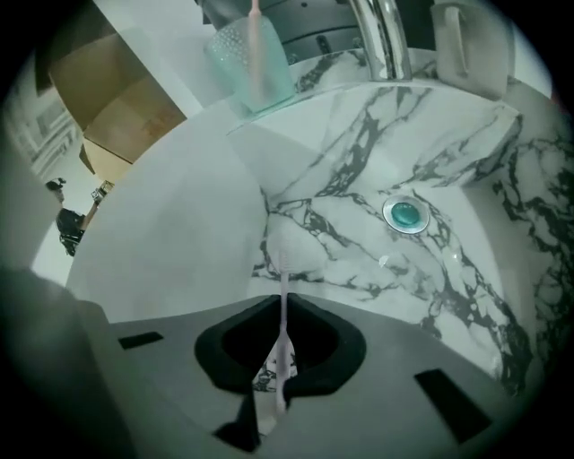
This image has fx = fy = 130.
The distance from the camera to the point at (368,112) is 9.0 cm.
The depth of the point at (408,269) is 10.3 cm.
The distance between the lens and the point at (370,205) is 15.6 cm.
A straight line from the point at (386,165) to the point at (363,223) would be 7.5 cm long.
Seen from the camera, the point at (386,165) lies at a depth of 12.9 cm.
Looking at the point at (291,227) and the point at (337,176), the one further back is the point at (291,227).
